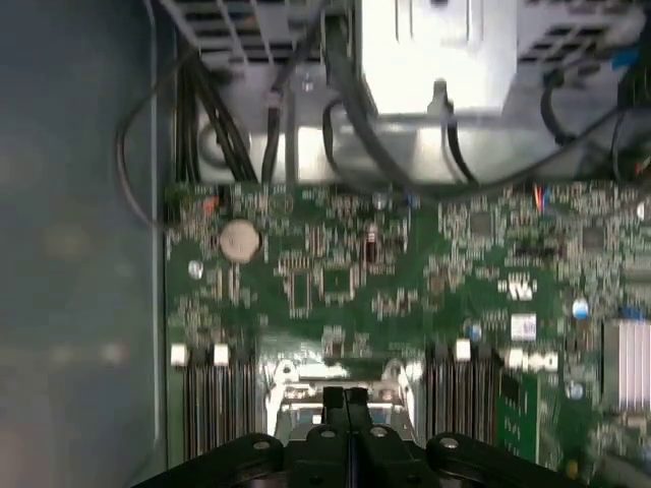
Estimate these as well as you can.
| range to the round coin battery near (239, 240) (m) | 0.201 |
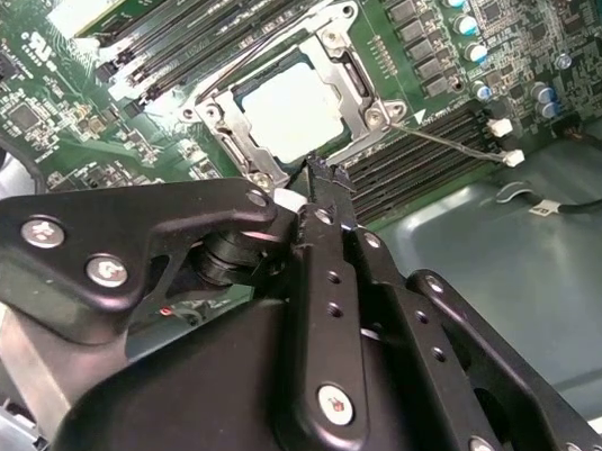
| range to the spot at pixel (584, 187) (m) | 0.214 |
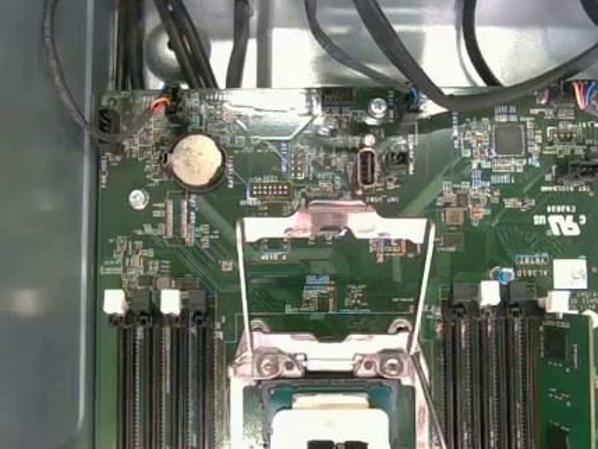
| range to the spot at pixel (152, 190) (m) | 0.219 |
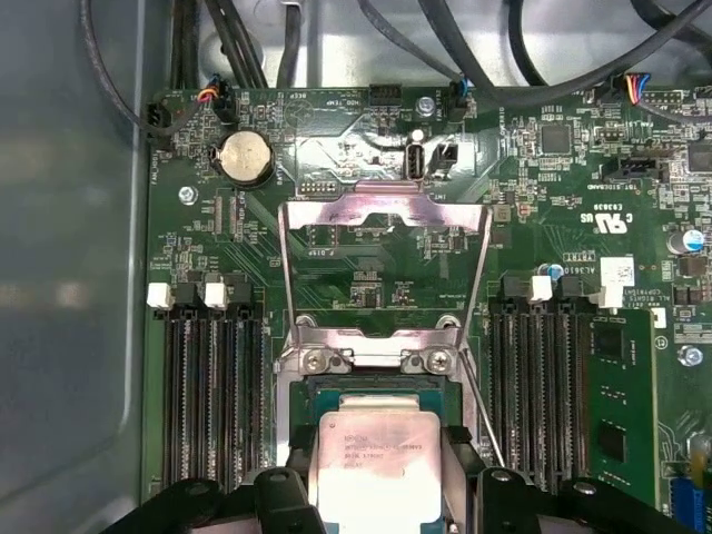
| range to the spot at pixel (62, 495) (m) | 0.128 |
